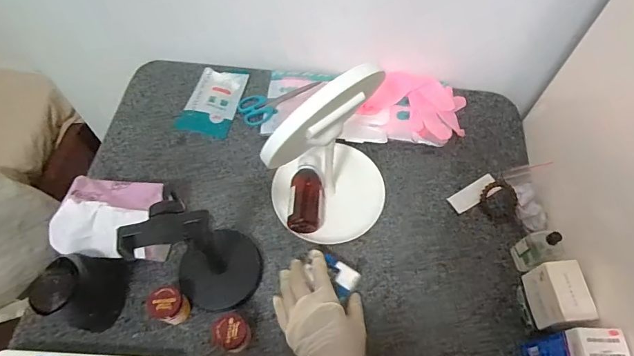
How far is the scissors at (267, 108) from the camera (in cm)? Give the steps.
Opposite edges: (250, 126), (319, 80)
True span across the line of sight ≈ 14.8 cm
Span in the image = sqrt((319 - 250)^2 + (126 - 80)^2) = 83 px
Focal length ≈ 420 px
Distance = focal length * true span / span in the image = 420 * 14.8 / 83 = 74.9 cm
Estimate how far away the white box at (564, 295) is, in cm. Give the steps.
Opposite edges: (523, 305), (591, 293)
True span across the line of sight ≈ 8.2 cm
Span in the image = sqrt((591 - 523)^2 + (305 - 293)^2) = 69 px
Distance = focal length * true span / span in the image = 420 * 8.2 / 69 = 49.9 cm
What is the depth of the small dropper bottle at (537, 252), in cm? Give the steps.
Opposite edges: (511, 256), (562, 236)
True span across the line of sight ≈ 7.4 cm
Span in the image = sqrt((562 - 511)^2 + (256 - 236)^2) = 55 px
Distance = focal length * true span / span in the image = 420 * 7.4 / 55 = 56.5 cm
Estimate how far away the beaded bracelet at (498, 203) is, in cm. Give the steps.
Opposite edges: (498, 180), (498, 222)
True span across the line of sight ≈ 6.4 cm
Span in the image = 222 - 180 = 42 px
Distance = focal length * true span / span in the image = 420 * 6.4 / 42 = 64.0 cm
